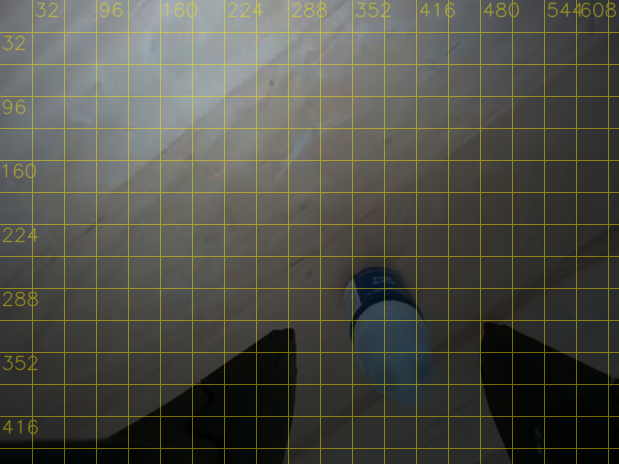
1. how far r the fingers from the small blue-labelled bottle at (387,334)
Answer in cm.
Approximately 0.9 cm
